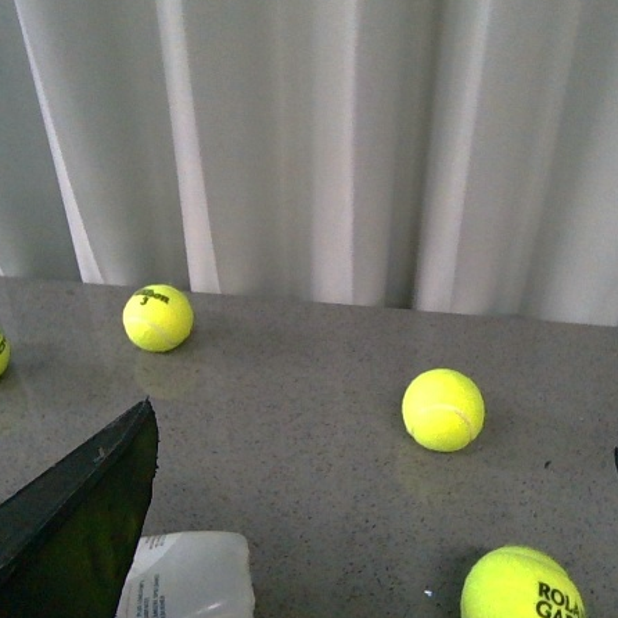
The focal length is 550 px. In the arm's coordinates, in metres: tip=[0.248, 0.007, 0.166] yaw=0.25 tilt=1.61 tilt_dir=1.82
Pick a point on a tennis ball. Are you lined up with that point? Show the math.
Tennis ball: pixel (445, 410)
Spot straight below the gripper: below the image
Offset right in the image ≈ 0.078 m
Offset up in the image ≈ 0.269 m
Image right, in the arm's axes = (cos(yaw), sin(yaw)) = (cos(0.25), sin(0.25)) = (0.969, 0.247)
Image up, in the arm's axes = (-sin(yaw), cos(yaw)) = (-0.247, 0.969)
Move = offset right × image right + offset up × image up = 0.078 × (0.969, 0.247) + 0.269 × (-0.247, 0.969) = (0.009, 0.280) m
Target = tip + move = (0.248, 0.007) + (0.009, 0.280) = (0.257, 0.287) m
Length of the move = √(0.009² + 0.280²) = 0.280 m
Lined up (within 0.02 m)? 0.280 ≥ 0.02, so no
